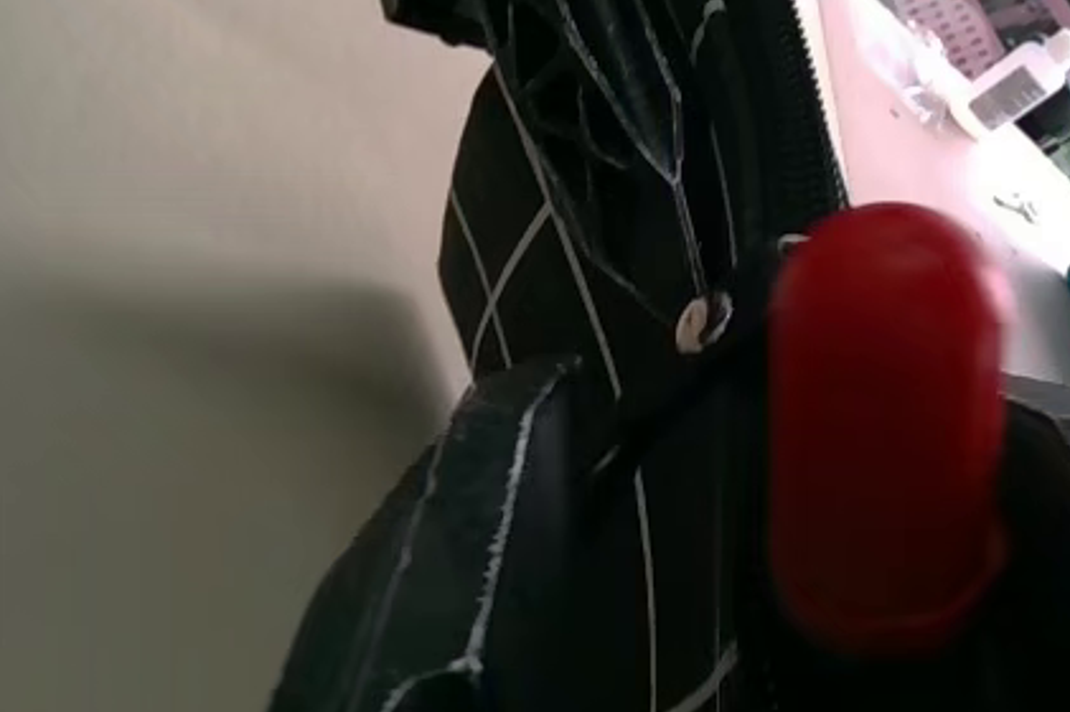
Give me the width of the red cap at x=885, y=306, please. Use inches. Tell me briefly.
My estimate is 0.6 inches.
I need the length of the red cap at x=885, y=306. Use inches. Tell me briefly.
Probably 1.3 inches.
